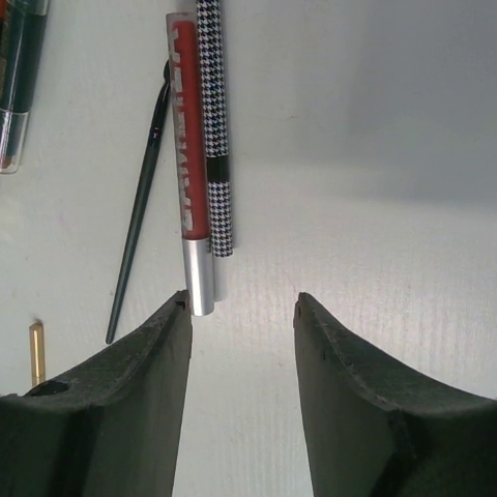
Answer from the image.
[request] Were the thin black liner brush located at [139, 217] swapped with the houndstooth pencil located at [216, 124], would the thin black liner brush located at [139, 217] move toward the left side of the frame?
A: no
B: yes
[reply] A
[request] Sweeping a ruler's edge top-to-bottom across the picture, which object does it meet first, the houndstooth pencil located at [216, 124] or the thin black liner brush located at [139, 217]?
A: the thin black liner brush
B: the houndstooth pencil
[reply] B
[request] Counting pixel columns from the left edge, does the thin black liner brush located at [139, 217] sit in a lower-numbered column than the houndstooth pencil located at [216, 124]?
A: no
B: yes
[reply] B
